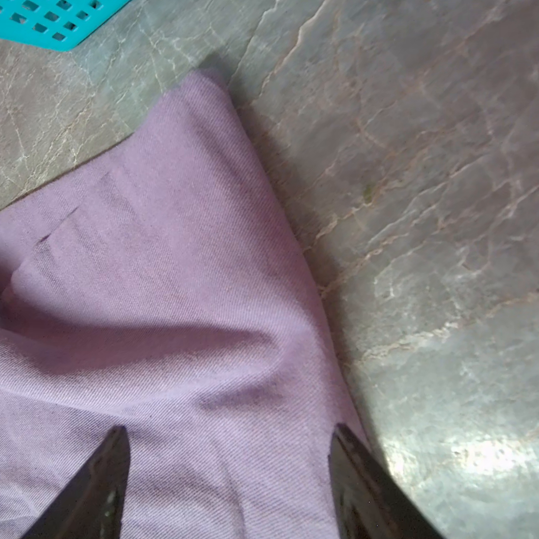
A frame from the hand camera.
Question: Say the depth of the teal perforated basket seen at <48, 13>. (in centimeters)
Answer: 18.3

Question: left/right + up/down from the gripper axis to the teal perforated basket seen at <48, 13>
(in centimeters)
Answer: left: 10.1 / up: 12.4

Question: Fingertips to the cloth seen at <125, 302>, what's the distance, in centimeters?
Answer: 11.5

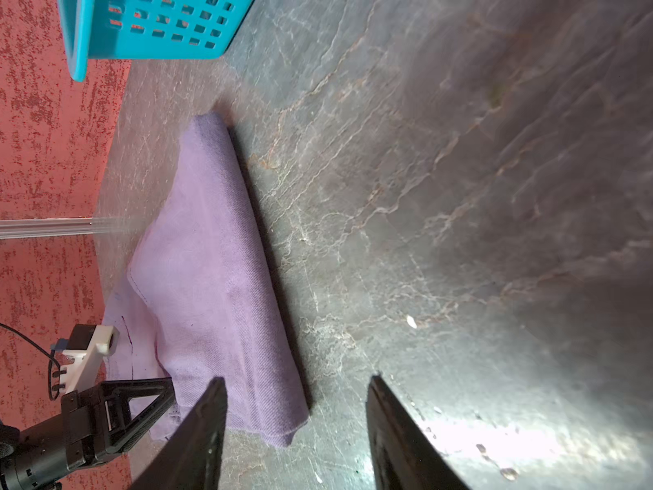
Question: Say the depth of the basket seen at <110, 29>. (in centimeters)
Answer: 16.7

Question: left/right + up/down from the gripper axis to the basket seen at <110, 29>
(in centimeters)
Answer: left: 11.2 / up: 12.1

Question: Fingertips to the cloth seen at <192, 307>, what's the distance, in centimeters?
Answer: 22.9

